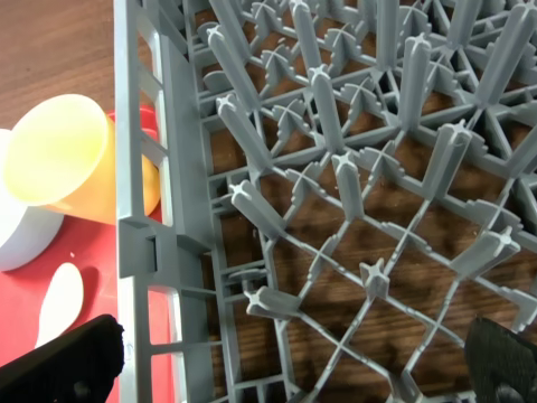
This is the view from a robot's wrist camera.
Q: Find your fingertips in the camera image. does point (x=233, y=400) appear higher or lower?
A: Point (x=233, y=400) is lower in the camera image.
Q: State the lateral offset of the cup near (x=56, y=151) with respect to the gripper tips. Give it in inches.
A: About 6.6 inches left.
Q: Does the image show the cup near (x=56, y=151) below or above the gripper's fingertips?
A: The cup near (x=56, y=151) appears above the gripper's fingertips in the image.
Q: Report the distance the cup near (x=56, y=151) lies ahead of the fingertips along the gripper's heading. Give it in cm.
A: Estimated 17.2 centimeters.
